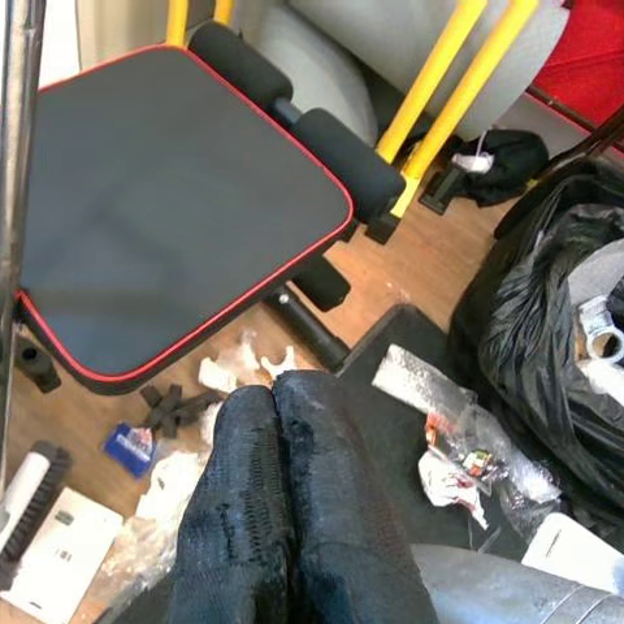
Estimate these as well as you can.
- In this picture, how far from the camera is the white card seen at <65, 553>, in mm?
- 649 millimeters
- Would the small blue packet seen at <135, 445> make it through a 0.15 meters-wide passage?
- Yes
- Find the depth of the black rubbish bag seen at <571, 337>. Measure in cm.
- 76.8 centimeters
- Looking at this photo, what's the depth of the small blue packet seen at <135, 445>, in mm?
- 716 millimeters
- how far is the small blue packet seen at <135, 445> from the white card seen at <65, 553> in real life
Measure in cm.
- 15.3 centimeters
